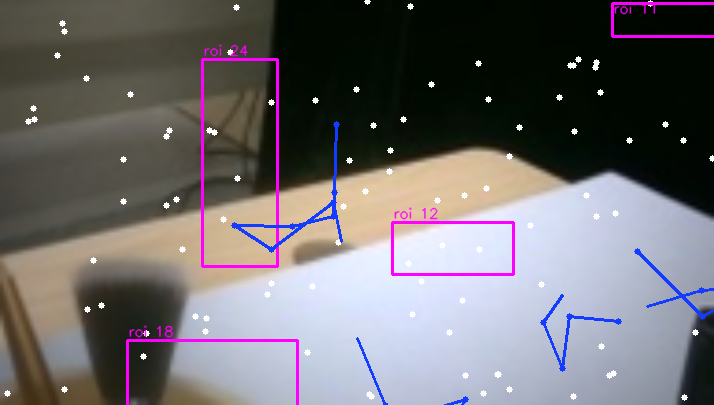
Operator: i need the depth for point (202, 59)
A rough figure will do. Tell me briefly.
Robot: The camera is 1824 mm from point (202, 59).
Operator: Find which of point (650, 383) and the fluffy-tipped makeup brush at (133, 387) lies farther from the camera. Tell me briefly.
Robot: Probably point (650, 383).
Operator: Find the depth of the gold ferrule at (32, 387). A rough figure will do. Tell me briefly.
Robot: About 169 mm from the camera.
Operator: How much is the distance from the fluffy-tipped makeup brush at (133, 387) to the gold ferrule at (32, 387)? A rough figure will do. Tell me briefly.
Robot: 22 mm or so.
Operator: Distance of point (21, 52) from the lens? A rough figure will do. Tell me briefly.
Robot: Estimated at 1466 mm.
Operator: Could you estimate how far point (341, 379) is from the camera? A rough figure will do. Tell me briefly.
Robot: Roughly 362 mm from the viewpoint.
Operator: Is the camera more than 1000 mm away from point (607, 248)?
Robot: no
